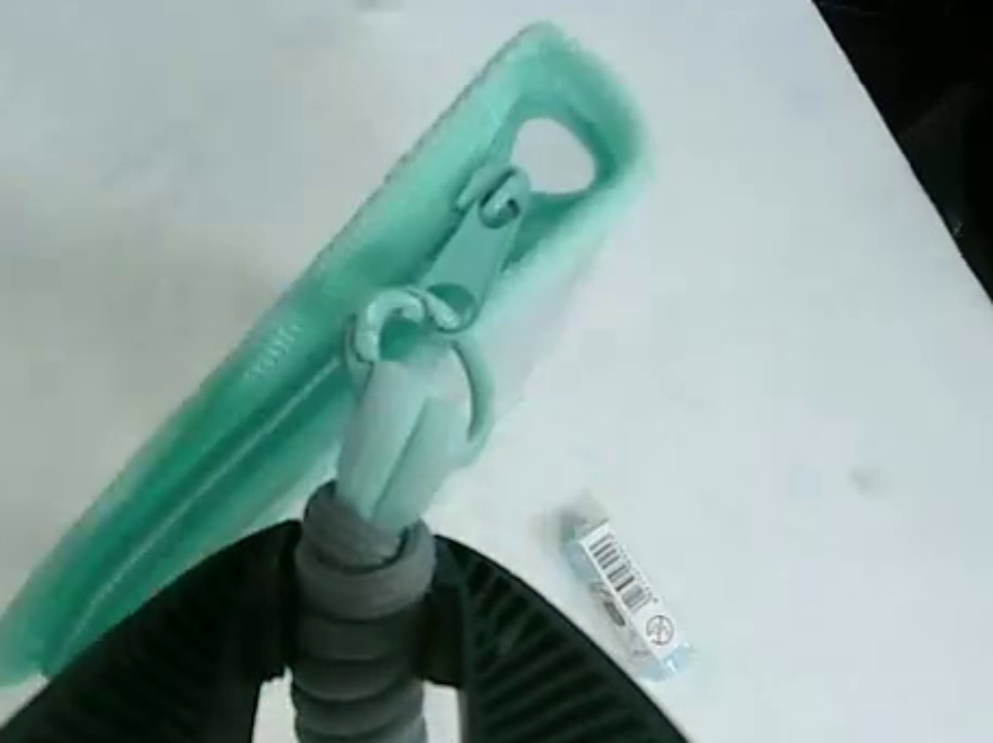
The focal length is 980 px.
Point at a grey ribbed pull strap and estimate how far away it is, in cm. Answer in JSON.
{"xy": [360, 570], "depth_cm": 11.2}
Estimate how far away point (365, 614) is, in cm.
11.7
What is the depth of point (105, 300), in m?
0.331
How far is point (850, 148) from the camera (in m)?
0.418
